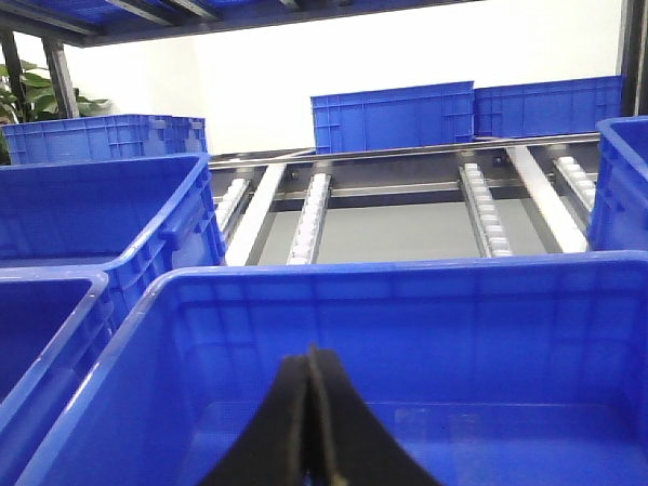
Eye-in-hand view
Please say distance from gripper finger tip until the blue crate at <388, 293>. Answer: 356 millimetres, roughly.
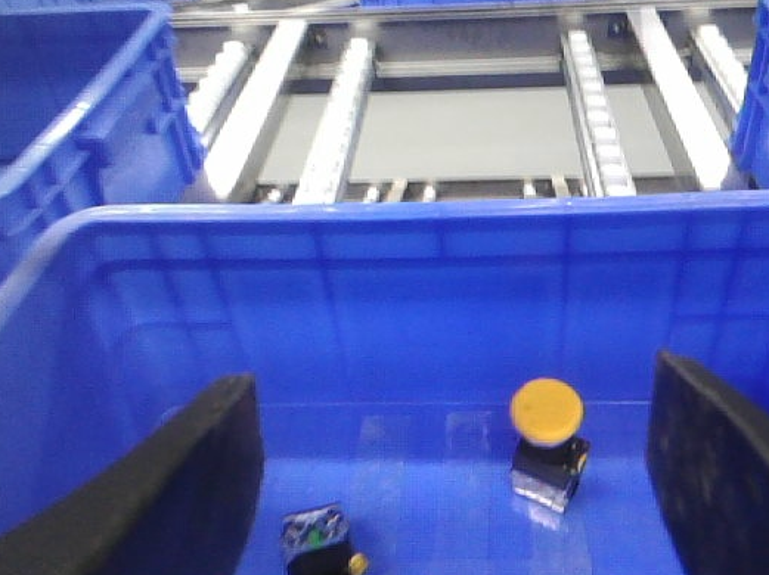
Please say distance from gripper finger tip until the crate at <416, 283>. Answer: 305 millimetres, roughly.
